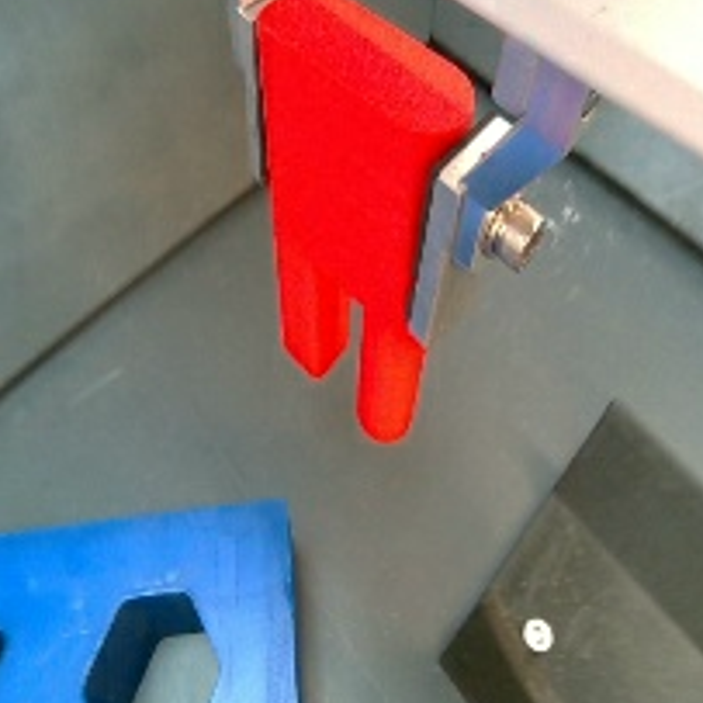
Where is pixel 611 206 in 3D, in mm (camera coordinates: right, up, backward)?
(155, 65, -331)

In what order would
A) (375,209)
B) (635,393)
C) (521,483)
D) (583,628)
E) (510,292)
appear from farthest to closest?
(510,292) → (635,393) → (521,483) → (583,628) → (375,209)

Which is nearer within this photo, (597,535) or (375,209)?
(375,209)

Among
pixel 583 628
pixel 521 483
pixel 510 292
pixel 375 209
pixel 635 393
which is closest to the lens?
pixel 375 209

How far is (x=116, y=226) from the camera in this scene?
279 mm

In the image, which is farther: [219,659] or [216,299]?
[216,299]

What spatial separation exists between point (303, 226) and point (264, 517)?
0.085m

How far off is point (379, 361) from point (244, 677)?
0.088 meters

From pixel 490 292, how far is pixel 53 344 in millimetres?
232

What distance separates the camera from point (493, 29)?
357mm

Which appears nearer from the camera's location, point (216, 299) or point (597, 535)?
point (597, 535)

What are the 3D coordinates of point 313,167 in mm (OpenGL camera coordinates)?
(-10, 35, -135)

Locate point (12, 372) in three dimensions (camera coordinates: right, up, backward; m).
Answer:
(-0.170, -0.008, -0.260)

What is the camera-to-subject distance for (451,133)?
10.8cm

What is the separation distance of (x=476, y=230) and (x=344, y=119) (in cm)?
3.6

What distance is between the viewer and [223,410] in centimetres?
26.7

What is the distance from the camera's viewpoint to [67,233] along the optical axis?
0.267 metres

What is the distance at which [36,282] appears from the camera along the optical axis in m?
0.261

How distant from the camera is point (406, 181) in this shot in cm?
11.6

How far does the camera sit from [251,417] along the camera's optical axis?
0.872 feet

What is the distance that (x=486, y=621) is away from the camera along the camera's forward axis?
165 mm

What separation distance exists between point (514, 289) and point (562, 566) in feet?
0.379

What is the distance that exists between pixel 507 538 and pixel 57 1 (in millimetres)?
288
